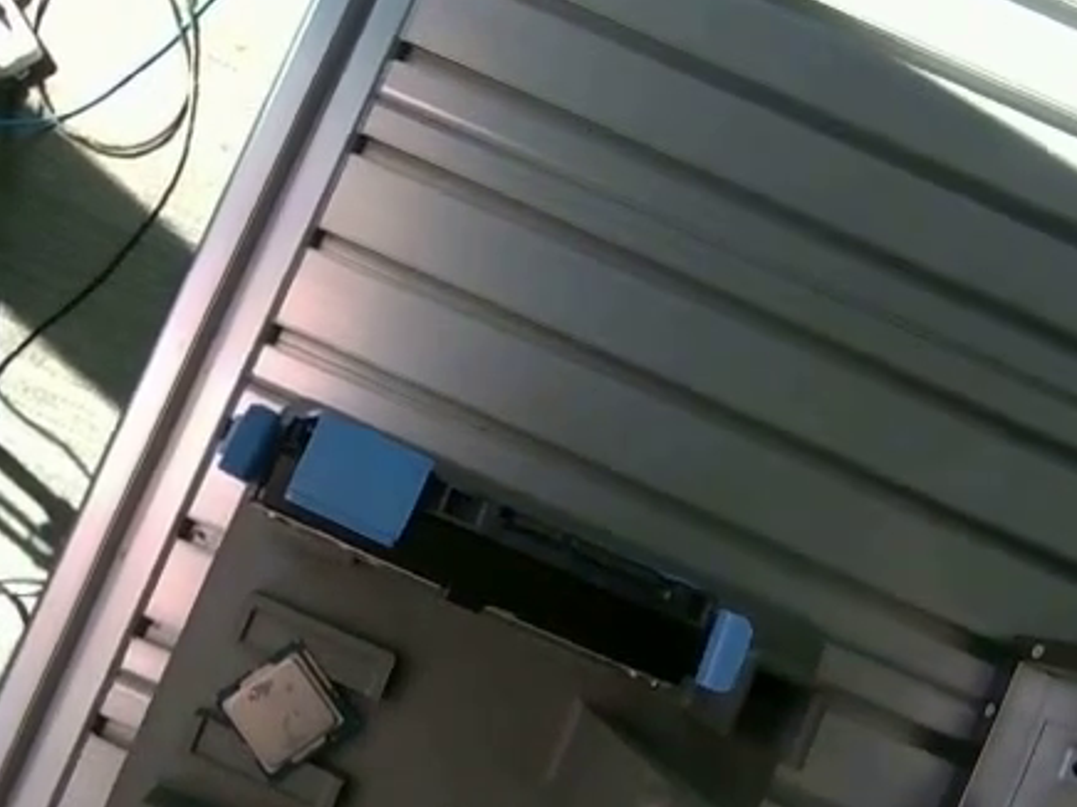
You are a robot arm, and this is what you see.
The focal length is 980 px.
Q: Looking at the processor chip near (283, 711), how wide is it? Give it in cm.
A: 3.6 cm
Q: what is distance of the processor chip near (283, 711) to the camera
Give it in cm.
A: 34.2 cm
